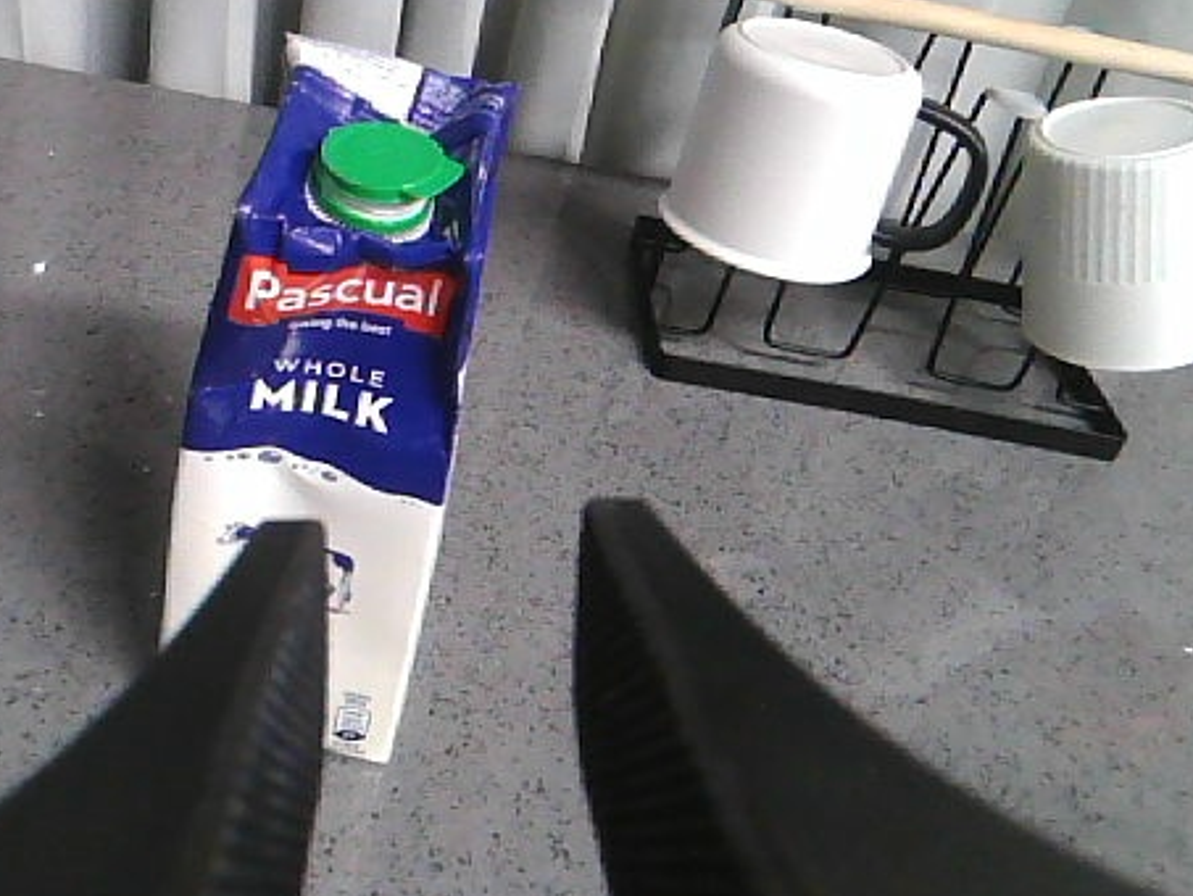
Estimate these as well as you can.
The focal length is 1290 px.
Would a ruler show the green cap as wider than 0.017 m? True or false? true
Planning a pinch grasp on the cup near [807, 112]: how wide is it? 0.125 m
